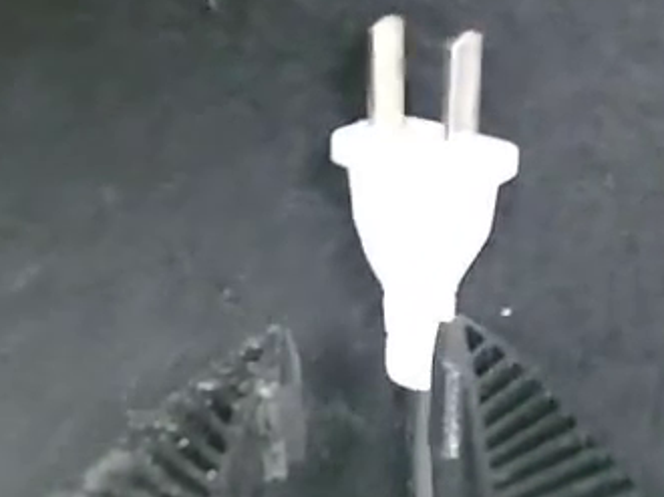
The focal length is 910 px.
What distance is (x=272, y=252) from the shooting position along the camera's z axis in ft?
0.45

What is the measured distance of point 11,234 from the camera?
13.3cm

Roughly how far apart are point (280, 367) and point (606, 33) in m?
0.07

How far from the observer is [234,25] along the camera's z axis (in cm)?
12.7

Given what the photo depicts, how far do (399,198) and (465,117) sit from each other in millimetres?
16

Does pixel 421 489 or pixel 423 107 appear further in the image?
pixel 421 489

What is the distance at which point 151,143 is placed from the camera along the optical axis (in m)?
0.13

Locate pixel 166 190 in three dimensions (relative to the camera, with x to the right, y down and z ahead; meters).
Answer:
(-0.024, -0.008, 0.133)

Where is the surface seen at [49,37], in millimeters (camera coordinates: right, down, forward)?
(-38, -29, 125)

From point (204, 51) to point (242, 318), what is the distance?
0.04m

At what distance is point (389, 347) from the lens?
0.14 meters

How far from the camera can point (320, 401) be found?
147mm

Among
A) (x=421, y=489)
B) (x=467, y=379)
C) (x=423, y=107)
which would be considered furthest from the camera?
(x=421, y=489)

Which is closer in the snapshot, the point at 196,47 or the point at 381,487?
the point at 196,47

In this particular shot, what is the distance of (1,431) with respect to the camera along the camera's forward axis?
143 millimetres

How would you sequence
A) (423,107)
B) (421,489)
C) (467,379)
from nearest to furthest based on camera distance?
(467,379), (423,107), (421,489)

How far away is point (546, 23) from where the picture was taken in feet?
0.43

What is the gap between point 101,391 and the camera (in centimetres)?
14.2

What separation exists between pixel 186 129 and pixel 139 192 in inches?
0.45

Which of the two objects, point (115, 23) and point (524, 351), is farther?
point (524, 351)

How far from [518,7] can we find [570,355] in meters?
0.06

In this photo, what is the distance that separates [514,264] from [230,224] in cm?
4.5

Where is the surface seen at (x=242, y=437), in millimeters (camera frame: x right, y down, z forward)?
(-10, 22, 107)
